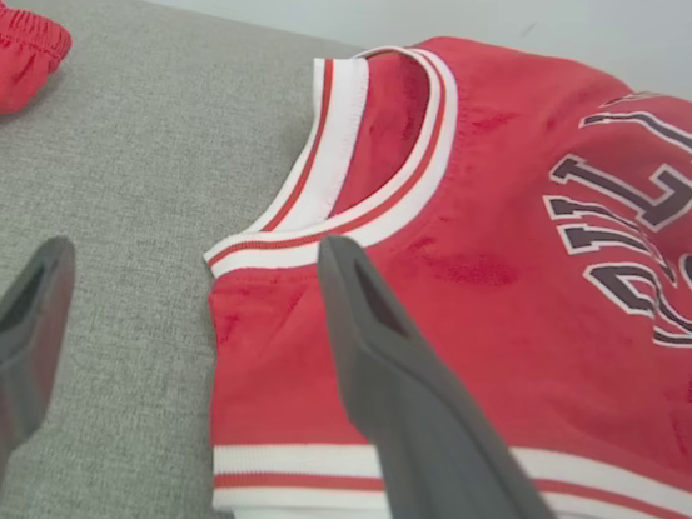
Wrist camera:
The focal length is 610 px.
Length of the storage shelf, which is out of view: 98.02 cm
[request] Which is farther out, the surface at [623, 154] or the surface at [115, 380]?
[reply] The surface at [623, 154].
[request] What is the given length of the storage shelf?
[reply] 98.02 cm
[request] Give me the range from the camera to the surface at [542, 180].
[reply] 270 mm.
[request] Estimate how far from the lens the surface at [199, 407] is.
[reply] 178 mm.
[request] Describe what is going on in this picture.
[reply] A red sports jersey with large dark lettering outlined in white lies on a grey fabric-like surface. Part of another red cloth item with a gathered edge shows in the top left corner. Two grey gripper fingers reach in from the bottom and left, with one over the jersey.
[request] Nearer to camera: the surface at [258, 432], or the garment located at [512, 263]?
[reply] The surface at [258, 432].
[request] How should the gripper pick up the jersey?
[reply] Pinch the fabric gently and lift slowly.
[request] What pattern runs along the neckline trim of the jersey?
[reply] The trim is white with a red stripe running along its middle.
